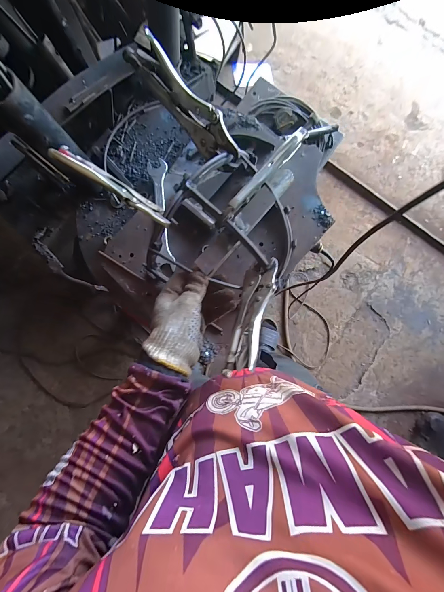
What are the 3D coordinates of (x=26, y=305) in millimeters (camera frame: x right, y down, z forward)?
(-912, 42, 1213)

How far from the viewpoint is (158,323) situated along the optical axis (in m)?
0.330

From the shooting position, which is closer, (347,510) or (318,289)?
(347,510)

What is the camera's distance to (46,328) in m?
1.304

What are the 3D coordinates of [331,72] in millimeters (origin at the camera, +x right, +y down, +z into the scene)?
(647, -1321, 1541)

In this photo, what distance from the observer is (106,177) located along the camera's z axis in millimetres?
357

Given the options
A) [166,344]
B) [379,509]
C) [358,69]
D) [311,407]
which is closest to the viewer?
[379,509]

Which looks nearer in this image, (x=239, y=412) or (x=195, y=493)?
(x=195, y=493)

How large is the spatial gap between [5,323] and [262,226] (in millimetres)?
1546

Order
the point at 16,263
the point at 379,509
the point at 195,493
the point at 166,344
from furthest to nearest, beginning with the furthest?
the point at 16,263 → the point at 166,344 → the point at 195,493 → the point at 379,509

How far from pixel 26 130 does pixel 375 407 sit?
5.140 feet

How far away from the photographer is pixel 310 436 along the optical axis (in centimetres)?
23.9

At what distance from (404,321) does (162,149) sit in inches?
54.01

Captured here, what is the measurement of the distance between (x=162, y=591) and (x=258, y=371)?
24.3 centimetres

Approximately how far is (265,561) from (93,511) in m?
0.195

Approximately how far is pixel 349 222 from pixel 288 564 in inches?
56.37

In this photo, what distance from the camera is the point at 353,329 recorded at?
131.1 cm

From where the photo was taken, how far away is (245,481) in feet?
0.756

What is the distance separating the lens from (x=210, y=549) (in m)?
0.175

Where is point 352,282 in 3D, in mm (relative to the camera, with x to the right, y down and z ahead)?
(655, -70, 1313)

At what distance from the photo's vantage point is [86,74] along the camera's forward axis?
0.465 metres

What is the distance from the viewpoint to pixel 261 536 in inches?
7.21

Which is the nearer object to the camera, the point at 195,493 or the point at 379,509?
the point at 379,509
